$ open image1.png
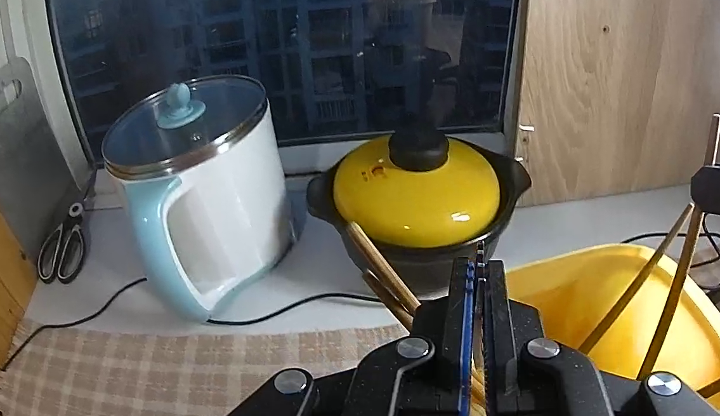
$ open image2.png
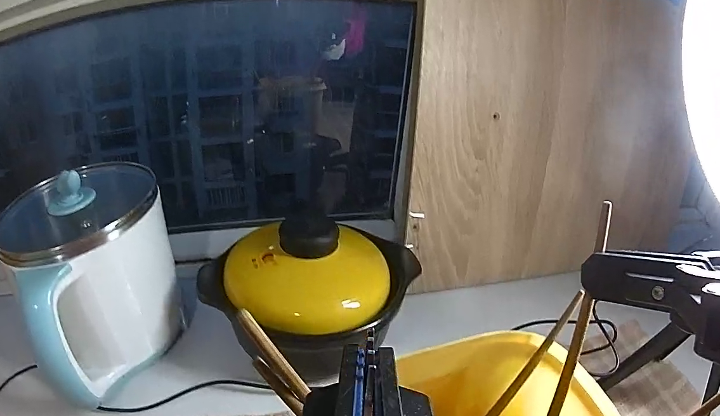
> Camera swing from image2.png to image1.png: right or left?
left
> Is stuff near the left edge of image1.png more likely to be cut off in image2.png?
yes
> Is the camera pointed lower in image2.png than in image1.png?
no
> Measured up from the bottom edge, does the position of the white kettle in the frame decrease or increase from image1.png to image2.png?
decrease
